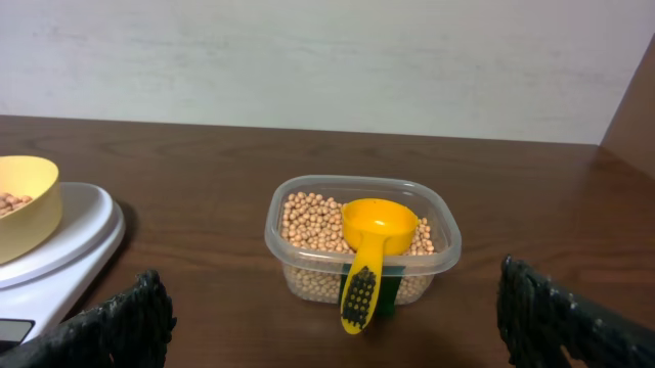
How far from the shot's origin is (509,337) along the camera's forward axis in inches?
3.21

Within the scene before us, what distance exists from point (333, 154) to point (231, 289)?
0.294m

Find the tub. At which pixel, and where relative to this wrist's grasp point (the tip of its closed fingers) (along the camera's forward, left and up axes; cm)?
[308, 275], offset (16.9, 1.2, -3.9)

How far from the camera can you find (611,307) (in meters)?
0.311

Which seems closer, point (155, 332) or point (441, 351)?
point (155, 332)

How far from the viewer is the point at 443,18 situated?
20.51 inches

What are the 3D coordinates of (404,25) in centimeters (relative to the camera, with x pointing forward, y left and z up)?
(52.5, -12.8, 25.0)

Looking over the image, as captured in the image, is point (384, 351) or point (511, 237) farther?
point (511, 237)

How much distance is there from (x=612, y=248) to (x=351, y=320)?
37.9cm

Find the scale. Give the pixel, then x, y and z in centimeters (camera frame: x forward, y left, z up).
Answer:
(77, 240), at (29.0, 21.8, -5.2)

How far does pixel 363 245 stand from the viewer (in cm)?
24.6

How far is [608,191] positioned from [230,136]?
0.603 m

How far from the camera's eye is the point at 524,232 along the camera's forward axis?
40.1 centimetres

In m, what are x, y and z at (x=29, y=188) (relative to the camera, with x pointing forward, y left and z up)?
(0.311, 0.279, -0.006)

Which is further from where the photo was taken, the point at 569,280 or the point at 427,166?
the point at 427,166

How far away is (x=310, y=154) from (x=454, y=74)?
0.285m

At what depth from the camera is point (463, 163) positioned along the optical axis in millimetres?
549

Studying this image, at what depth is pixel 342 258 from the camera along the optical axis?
241mm

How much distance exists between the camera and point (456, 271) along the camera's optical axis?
33.8cm
